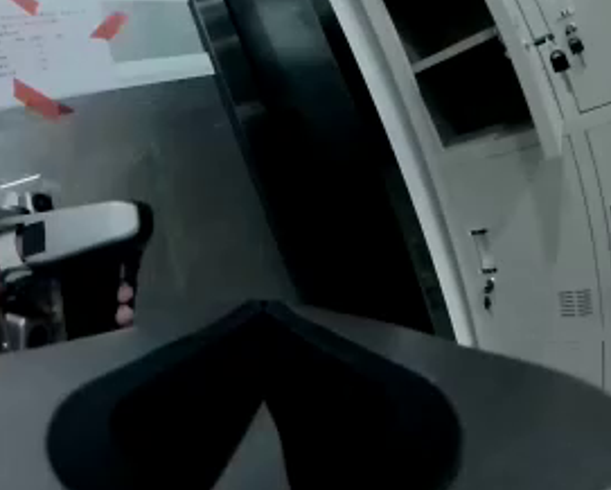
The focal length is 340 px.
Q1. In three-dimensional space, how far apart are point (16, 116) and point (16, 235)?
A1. Approx. 0.39 meters.

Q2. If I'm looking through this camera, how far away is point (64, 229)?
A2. Approx. 0.17 meters.

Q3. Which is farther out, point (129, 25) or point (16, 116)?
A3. Point (129, 25).

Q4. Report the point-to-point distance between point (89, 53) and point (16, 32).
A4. Approx. 0.13 meters.

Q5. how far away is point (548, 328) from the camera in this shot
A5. Approx. 0.71 meters.

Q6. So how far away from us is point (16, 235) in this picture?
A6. Approx. 0.17 meters.

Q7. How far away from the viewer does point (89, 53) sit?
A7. Approx. 0.46 meters.

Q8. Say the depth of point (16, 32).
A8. Approx. 0.37 meters.

